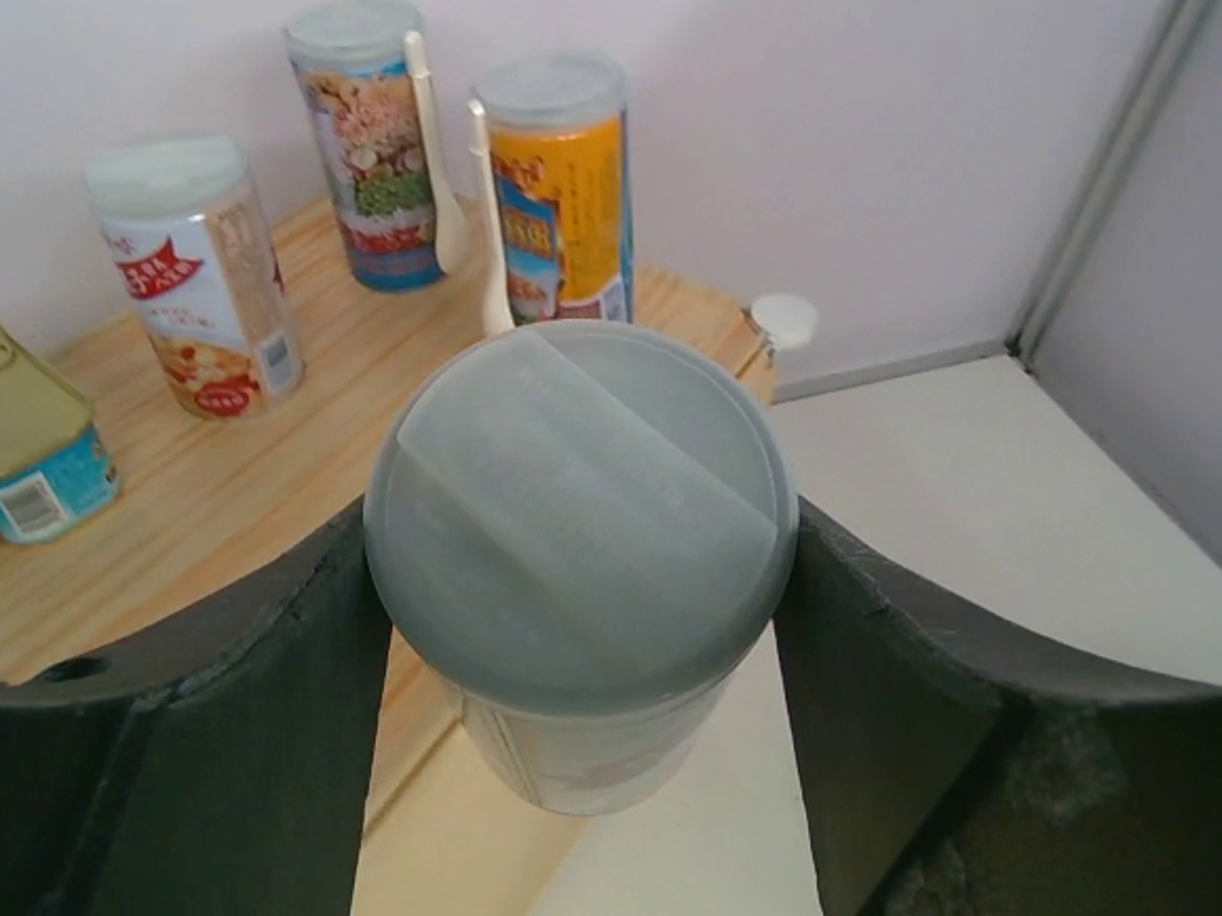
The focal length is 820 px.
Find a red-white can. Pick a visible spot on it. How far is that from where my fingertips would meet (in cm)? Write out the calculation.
Where the fingertips would meet: at (585, 513), depth ≈ 14.9 cm
Red-white can: at (201, 273), depth ≈ 34.2 cm
Forward = object depth - fingertip depth = 34.2 - 14.9 = 19.3 cm
Right of the fingertips ≈ -16.3 cm
Down from the fingertips ≈ -7.6 cm
Straight-line distance = √(forward² + right² + down²) = √(19.3² + (-16.3)² + (-7.6)²) = 26.4 cm
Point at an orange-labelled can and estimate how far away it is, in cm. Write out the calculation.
Position in the image: (560, 188)
Edges: (482, 199), (627, 188)
Size in pixels = √((627 - 482)² + (199 - 188)²) = 145 px
Actual size ≈ 6.3 cm
Distance from the camera = focal length · actual size / size in pixels = 820 · 6.3 / 145 = 35.6 cm
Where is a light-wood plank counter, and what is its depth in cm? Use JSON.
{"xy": [169, 516], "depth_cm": 35.3}
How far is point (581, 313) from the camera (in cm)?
38.7
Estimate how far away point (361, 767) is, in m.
0.116
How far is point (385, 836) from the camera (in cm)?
26.7
